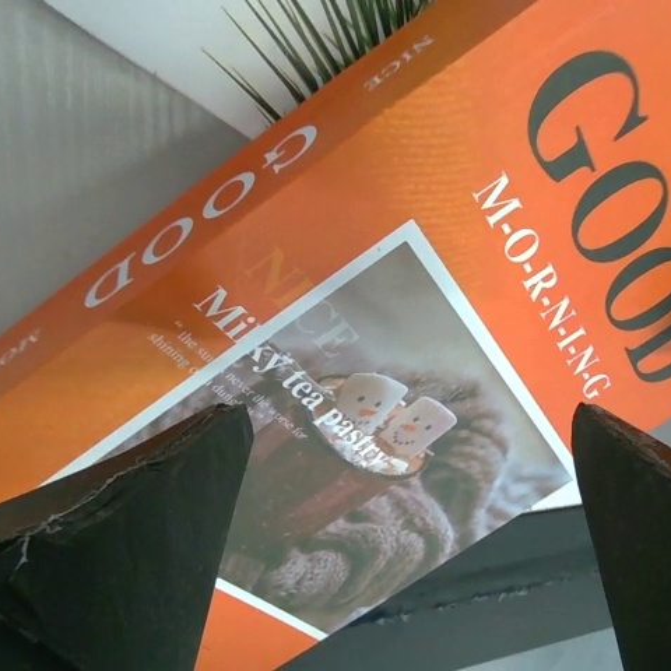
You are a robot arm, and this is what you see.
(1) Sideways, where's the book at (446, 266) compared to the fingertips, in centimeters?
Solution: right by 1 centimeter
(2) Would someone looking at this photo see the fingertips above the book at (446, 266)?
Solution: no
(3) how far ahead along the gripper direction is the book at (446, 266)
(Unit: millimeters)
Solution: roughly 41 millimeters
